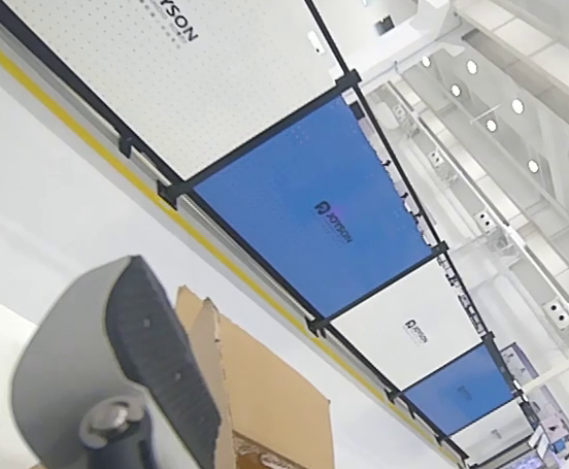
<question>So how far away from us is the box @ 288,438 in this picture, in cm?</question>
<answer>Close to 57.1 cm.</answer>
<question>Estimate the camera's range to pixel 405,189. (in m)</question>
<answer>Around 3.079 m.</answer>
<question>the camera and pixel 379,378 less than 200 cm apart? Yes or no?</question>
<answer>no</answer>
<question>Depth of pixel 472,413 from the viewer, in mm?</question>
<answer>About 5038 mm.</answer>
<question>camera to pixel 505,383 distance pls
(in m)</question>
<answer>4.748 m or so.</answer>
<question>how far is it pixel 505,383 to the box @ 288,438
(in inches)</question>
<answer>It's about 194.6 in.</answer>
